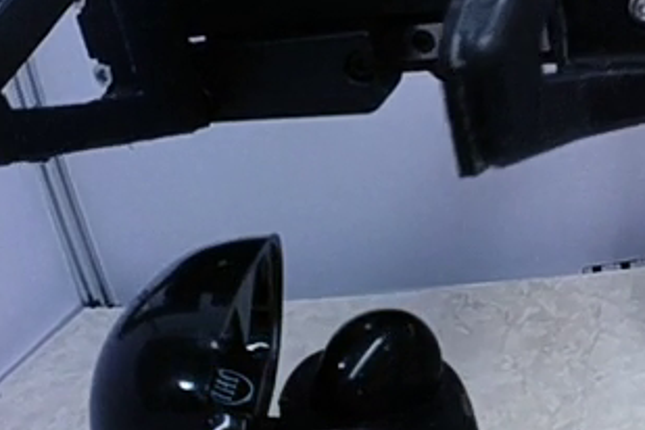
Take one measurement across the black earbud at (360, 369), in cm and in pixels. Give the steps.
Real size ≈ 1.6 cm
Edge pixels: (314, 384), (438, 345)
Size in the image = √((438 - 314)² + (384 - 345)²) = 130 px
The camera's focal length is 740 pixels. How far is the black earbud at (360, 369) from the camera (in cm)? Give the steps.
Distance = focal length · real size / size in the image = 740 · 1.6 / 130 = 9.1 cm
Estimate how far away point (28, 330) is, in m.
0.843
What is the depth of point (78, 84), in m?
0.876
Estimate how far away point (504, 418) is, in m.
0.511
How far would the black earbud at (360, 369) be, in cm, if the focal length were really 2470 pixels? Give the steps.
Distance = focal length · real size / size in the image = 2470 · 1.6 / 130 = 30.4 cm
